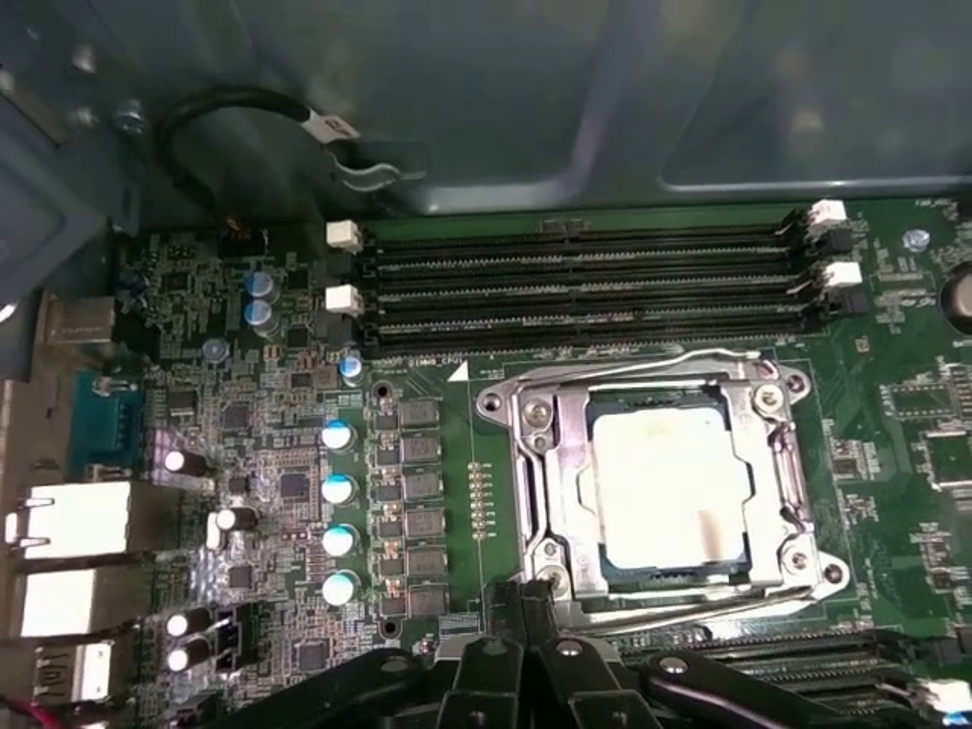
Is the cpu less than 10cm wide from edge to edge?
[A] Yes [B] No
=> A
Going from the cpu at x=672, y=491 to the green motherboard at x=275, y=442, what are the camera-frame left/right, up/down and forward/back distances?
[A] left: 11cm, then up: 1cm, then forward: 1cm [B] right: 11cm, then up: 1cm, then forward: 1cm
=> A
